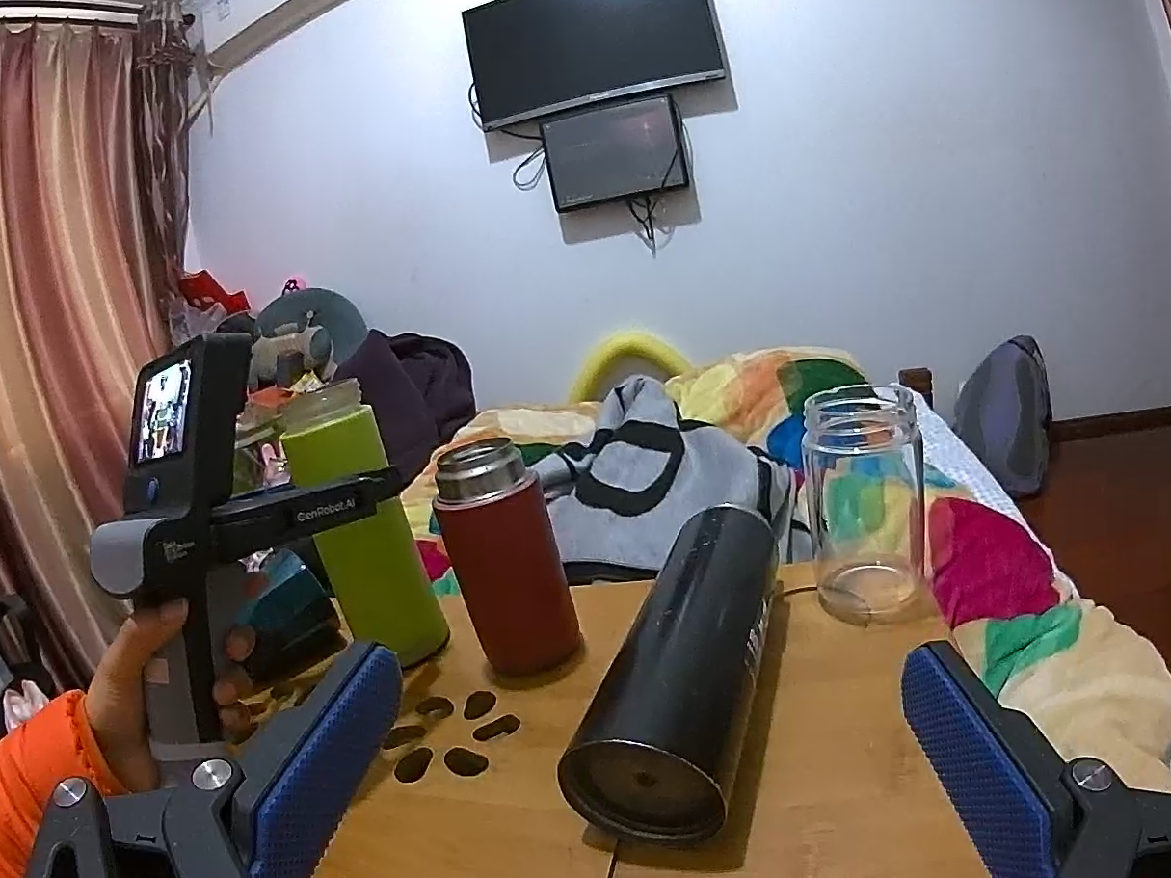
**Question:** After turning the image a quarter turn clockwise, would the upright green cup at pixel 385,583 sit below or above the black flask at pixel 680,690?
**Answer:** Above

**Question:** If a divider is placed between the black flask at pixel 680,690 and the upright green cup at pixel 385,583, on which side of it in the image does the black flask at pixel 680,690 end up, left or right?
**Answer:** Right

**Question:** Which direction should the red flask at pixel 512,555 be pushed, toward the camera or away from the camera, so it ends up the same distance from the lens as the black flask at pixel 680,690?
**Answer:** Toward the camera

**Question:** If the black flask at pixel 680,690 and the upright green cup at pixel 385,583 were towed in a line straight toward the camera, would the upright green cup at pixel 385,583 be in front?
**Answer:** No

